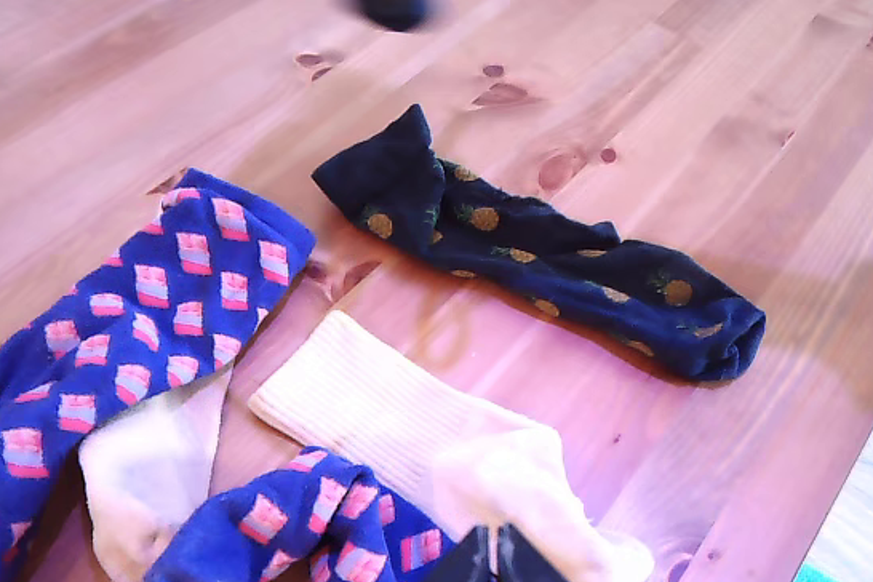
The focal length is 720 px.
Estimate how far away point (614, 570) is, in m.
0.296
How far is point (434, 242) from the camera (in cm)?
41.6
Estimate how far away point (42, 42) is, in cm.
50.0
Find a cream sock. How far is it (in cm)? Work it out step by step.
Position in the image: (475, 462)
Edges: (286, 363), (652, 567)
Size in pixels = √((652 − 286)² + (567 − 363)²) = 419 px
Physical size ≈ 20.7 cm
Depth = focal length × physical size / size in pixels = 720 × 20.7 / 419 = 35.6 cm
